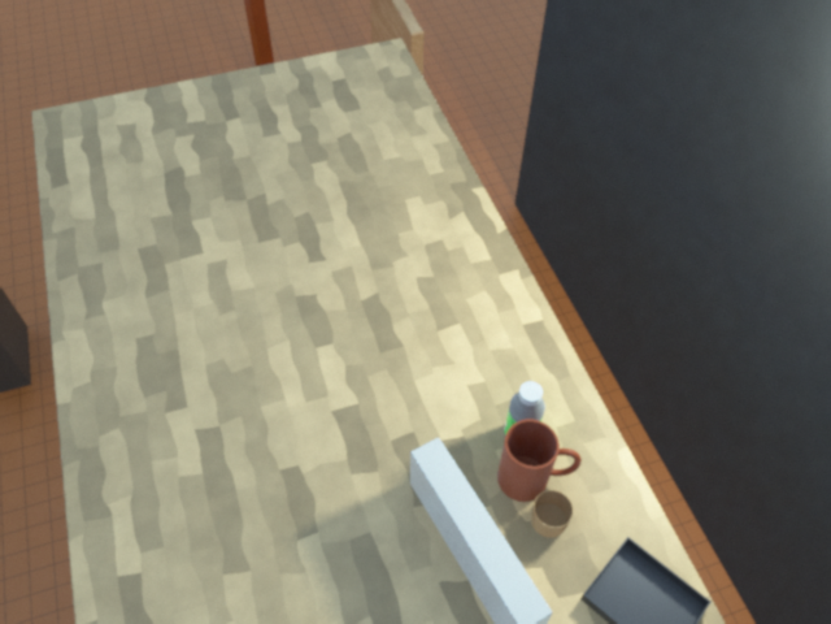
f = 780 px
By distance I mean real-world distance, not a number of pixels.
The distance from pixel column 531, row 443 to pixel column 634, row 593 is 9.1in.
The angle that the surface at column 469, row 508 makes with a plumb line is 90 deg.
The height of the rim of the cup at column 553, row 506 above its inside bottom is 1.5in.
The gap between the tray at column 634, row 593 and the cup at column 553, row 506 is 2.6in.
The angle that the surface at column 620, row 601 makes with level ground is 0 deg.
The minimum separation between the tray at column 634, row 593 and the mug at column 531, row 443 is 4.2in.
